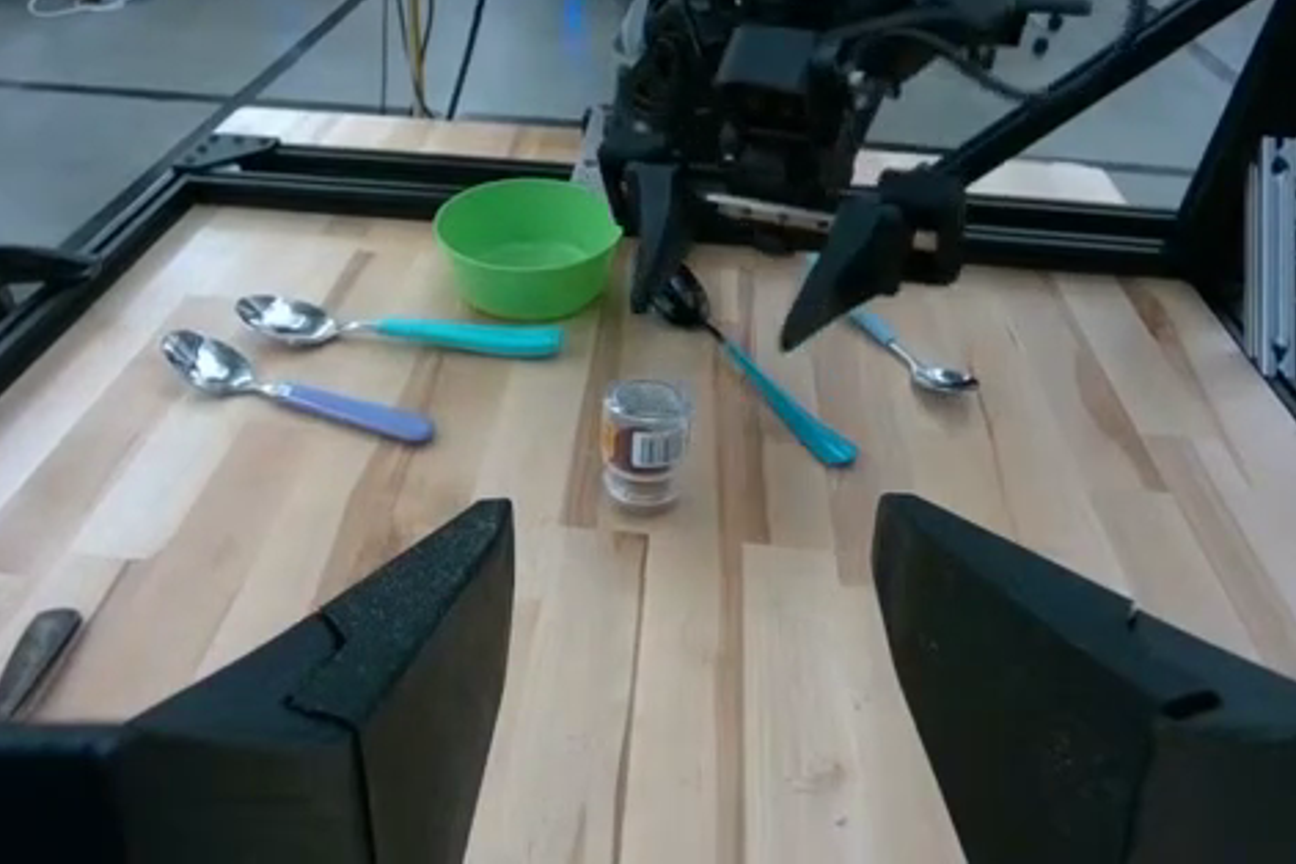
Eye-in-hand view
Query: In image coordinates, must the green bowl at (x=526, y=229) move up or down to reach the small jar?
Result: down
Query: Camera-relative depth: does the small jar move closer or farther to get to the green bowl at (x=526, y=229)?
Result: farther
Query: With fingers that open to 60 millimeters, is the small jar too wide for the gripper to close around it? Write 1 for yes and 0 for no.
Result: 0
